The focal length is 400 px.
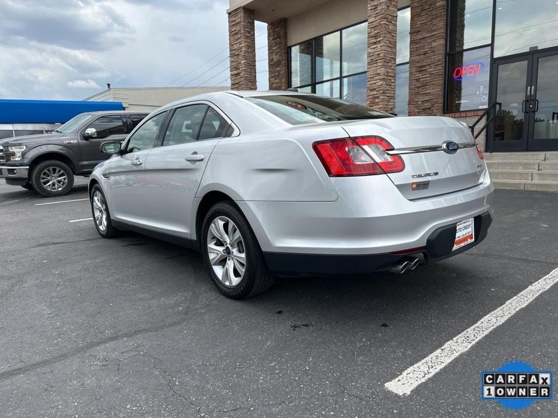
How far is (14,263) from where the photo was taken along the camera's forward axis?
14.4ft

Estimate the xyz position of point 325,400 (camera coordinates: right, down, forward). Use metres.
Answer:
(0.23, 0.93, 1.94)

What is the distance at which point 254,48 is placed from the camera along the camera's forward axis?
1359 centimetres

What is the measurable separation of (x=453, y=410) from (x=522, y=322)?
1.11 m

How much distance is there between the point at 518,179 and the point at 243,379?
8406 mm

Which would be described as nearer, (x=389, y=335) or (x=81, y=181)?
(x=389, y=335)

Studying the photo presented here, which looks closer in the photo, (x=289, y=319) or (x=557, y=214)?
(x=289, y=319)

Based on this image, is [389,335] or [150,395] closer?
[150,395]

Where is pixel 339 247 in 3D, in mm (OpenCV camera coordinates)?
(360, 231, 2365)

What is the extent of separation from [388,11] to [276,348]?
9.81 m

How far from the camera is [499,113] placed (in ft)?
33.7

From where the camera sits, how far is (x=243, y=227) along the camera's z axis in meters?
2.81

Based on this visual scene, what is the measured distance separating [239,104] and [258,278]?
1.38m

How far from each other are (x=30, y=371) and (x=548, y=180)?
9.01 m

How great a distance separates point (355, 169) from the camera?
2.32 metres

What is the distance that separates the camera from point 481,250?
4.18 metres

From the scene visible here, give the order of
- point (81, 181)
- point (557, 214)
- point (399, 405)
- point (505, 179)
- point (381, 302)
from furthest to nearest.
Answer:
point (81, 181), point (505, 179), point (557, 214), point (381, 302), point (399, 405)

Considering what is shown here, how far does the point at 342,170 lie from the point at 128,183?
2.86 m

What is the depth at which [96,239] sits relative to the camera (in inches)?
210

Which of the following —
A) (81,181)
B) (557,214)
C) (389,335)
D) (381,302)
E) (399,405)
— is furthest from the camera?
(81,181)

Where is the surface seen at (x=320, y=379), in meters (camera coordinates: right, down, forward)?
(0.22, 0.90, 2.10)

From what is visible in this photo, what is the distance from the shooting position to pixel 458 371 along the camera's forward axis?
6.89ft

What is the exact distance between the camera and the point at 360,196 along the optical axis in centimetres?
229
